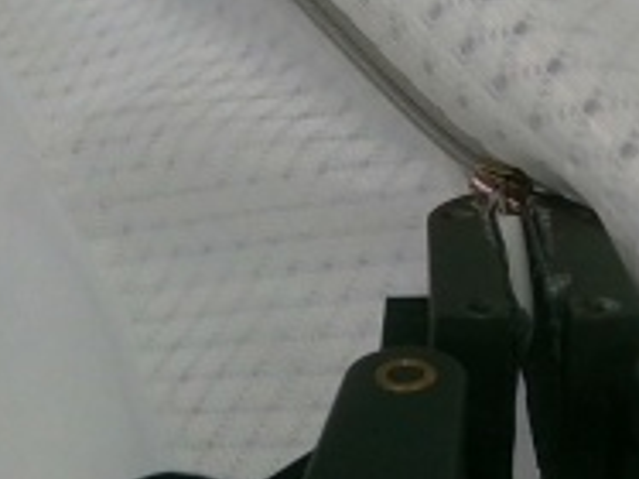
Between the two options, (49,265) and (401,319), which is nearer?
(401,319)

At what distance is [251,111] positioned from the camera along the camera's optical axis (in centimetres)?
15.5

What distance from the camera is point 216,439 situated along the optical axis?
0.13 metres

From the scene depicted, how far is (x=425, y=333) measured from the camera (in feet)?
0.28

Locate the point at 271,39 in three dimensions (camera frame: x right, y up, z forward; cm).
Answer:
(-0.9, 4.1, 15.6)

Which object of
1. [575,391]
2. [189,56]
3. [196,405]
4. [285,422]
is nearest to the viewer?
[575,391]

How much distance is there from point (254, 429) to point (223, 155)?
0.183 feet

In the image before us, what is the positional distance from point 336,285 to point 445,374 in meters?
0.06

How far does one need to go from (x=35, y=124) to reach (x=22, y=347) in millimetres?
51

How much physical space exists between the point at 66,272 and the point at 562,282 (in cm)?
11.8

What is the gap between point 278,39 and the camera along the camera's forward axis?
15.5 cm

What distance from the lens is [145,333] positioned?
0.15 meters

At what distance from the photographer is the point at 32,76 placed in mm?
187

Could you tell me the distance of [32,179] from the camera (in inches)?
7.13

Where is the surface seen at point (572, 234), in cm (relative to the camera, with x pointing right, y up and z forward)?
(3.2, 0.1, 9.0)

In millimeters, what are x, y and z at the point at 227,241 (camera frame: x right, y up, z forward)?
(-16, 0, 147)

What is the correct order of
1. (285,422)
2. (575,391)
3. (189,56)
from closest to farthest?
(575,391) → (285,422) → (189,56)

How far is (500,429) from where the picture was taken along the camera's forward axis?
0.08 meters

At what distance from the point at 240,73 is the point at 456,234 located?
0.08m

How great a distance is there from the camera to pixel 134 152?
0.16 metres

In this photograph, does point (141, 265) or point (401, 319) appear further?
point (141, 265)

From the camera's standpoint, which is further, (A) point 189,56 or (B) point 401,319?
(A) point 189,56
